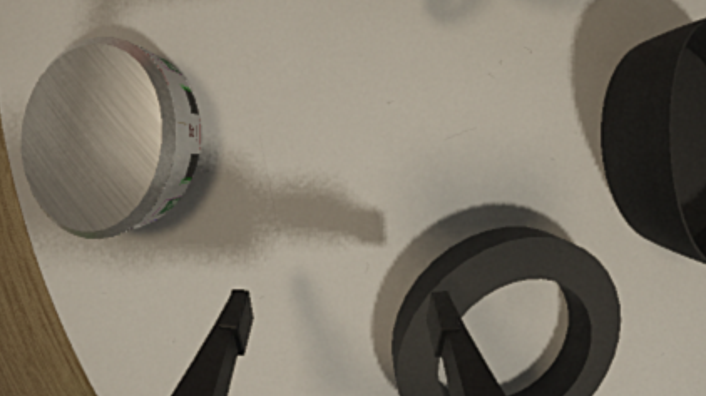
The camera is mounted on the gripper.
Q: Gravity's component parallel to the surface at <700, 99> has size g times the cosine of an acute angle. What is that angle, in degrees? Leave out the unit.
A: 90
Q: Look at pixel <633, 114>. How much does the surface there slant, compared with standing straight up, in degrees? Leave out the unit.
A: 1
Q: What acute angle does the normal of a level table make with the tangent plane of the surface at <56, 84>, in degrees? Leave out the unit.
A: 90
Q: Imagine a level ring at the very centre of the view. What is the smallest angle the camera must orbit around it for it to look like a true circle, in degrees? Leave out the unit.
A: 6
